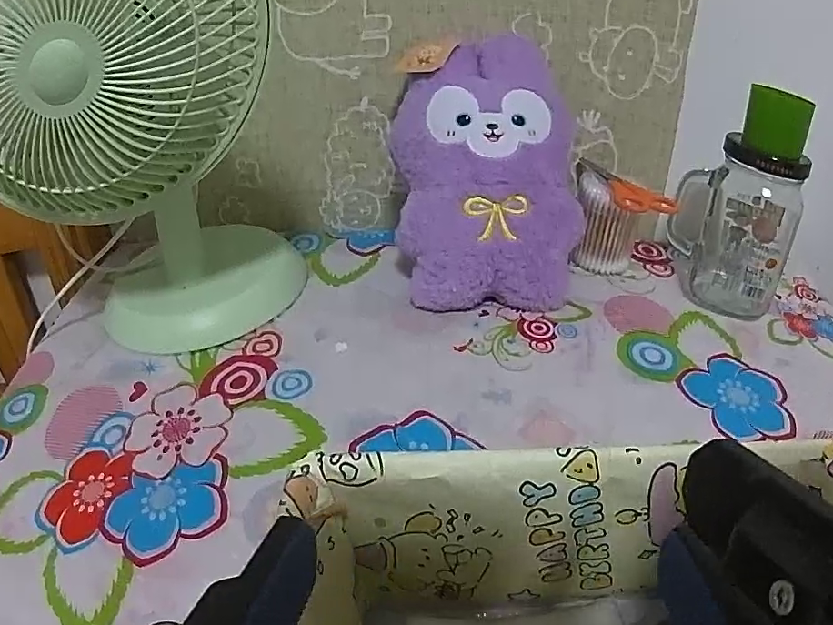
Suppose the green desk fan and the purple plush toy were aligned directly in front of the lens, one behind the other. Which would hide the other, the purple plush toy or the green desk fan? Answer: The green desk fan.
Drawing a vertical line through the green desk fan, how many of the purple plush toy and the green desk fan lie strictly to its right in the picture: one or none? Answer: One.
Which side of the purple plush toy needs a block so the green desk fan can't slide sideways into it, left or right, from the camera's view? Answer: Left.
